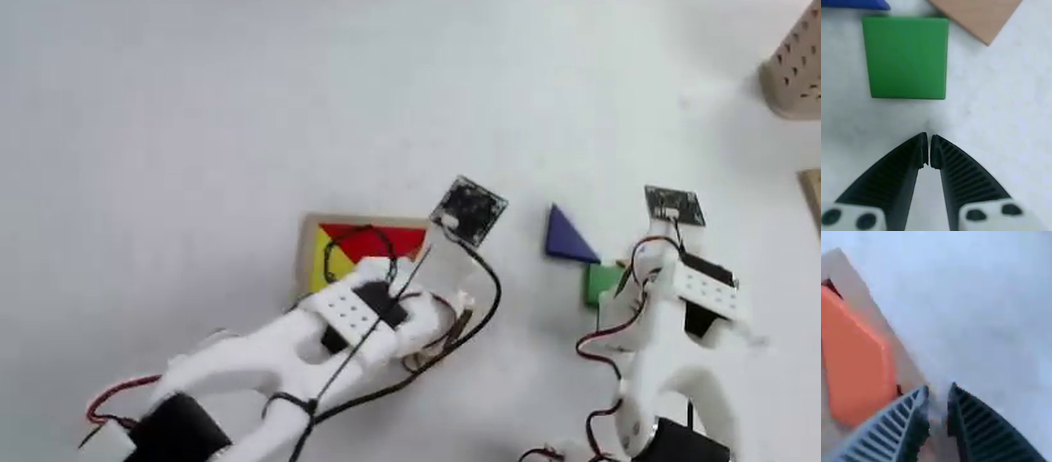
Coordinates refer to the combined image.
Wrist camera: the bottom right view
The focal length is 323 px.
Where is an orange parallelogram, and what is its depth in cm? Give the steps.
Location: (854, 364)
Edge pixels: (823, 358), (892, 347)
Span in pixels = √((892 - 823)² + (358 - 347)²) = 70 px
Physical span ≈ 2.7 cm
Depth = focal length · physical span / span in pixels = 323 · 2.7 / 70 = 12.5 cm
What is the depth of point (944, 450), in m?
0.13
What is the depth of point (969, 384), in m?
0.14
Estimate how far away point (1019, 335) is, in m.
0.14
